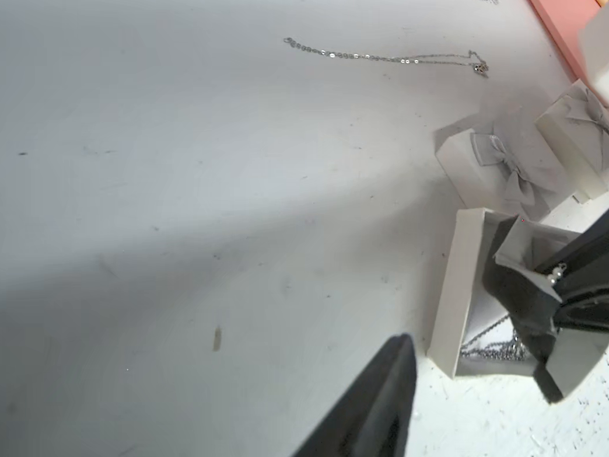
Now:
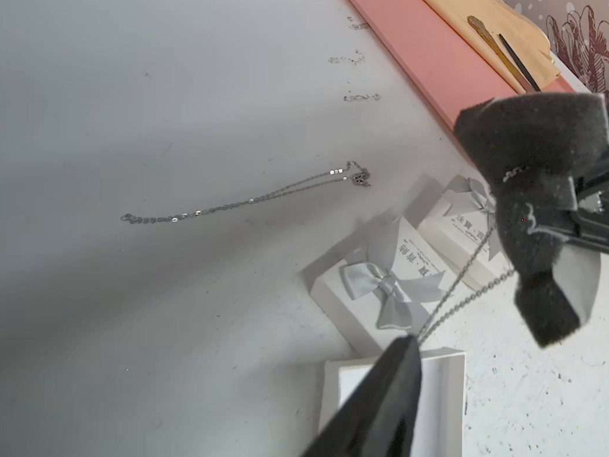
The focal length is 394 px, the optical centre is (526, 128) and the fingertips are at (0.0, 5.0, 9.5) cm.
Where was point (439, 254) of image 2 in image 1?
[554, 152]
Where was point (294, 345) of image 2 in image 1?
[422, 195]
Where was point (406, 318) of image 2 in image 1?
[528, 195]
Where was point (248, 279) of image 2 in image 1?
[386, 125]
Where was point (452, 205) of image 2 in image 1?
[569, 109]
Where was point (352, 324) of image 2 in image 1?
[477, 188]
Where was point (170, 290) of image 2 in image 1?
[323, 114]
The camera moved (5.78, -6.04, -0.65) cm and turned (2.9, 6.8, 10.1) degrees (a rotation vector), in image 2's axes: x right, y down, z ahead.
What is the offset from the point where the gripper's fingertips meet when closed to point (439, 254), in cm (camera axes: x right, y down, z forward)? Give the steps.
In image 1: (554, 152)
Lens distortion: small, but non-square pixels can throw off triangulation
Depth by eye ≈ 31.6 cm
Right of the camera ≈ -7.0 cm
Down from the camera ≈ 9.5 cm
Offset = (right, down, depth) - fingertips = (-7.0, 9.5, 31.6) - (0.0, 5.0, 9.5) = (-7.0, 4.5, 22.1) cm
Between the fingers? no
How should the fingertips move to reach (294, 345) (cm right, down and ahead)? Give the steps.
In image 1: (422, 195)
Lens distortion: small, but non-square pixels can throw off triangulation
Depth by eye ≈ 24.2 cm
Right of the camera ≈ -14.3 cm
Down from the camera ≈ 12.5 cm
Offset = (right, down, depth) - fingertips = (-14.3, 12.5, 24.2) - (0.0, 5.0, 9.5) = (-14.3, 7.5, 14.7) cm
Between the fingers? no
